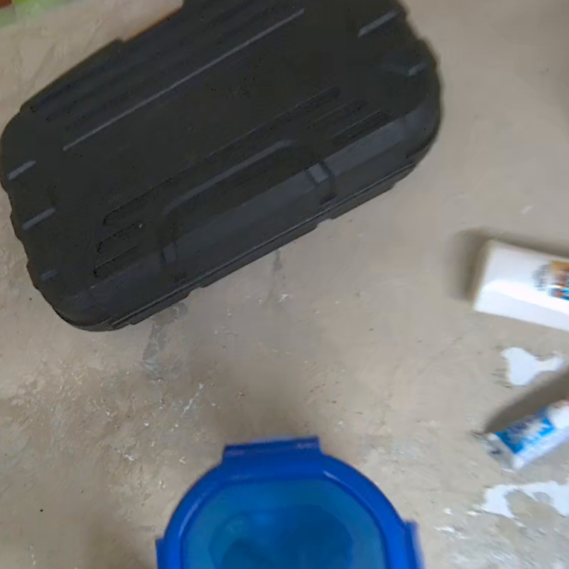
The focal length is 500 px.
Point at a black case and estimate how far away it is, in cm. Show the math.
Pixel: (223, 132)
Opposite edges: (16, 237), (411, 25)
Apparent size = sqrt((411 - 16)**2 + (237 - 25)**2) = 448 px
Real size ~ 24.1 cm
Distance = focal length * real size / apparent size = 500 * 24.1 / 448 = 26.9 cm
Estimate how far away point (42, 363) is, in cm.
34.8
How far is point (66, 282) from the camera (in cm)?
27.8
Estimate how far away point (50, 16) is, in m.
0.395
